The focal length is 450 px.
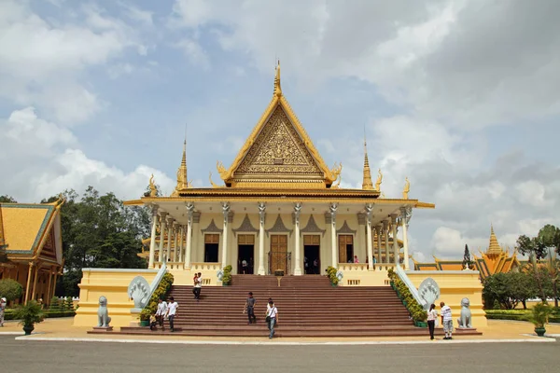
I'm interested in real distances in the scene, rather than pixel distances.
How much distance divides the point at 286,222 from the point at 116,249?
68.6 feet

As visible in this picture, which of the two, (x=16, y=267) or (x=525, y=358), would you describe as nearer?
(x=525, y=358)

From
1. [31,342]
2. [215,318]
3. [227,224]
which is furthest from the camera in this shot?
[227,224]

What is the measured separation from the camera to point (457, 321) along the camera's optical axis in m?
16.4

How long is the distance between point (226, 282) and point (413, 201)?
32.9ft

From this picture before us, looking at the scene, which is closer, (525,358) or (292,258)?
(525,358)

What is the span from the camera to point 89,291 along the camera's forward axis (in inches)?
712

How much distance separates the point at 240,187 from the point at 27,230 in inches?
559

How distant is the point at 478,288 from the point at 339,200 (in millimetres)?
7263

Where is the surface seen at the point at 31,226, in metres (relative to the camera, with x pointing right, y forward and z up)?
(-15.59, 28.09, -2.49)

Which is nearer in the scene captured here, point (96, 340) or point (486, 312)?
point (96, 340)

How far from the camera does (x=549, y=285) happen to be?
2792cm

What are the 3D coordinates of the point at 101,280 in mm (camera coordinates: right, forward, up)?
(-7260, 18203, -3810)

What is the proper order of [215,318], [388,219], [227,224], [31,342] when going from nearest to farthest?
1. [31,342]
2. [215,318]
3. [227,224]
4. [388,219]

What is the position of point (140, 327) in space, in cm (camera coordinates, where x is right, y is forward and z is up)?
(-447, 1434, -453)

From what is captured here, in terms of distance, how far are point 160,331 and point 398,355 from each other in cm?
769

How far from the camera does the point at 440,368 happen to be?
25.7 feet

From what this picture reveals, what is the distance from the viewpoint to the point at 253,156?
26016 mm

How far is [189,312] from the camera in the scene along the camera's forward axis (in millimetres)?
15711

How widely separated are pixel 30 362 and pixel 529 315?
14133mm

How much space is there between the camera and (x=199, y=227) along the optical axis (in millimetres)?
25141

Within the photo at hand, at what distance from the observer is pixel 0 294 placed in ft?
70.6

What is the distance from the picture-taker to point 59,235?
31.0m
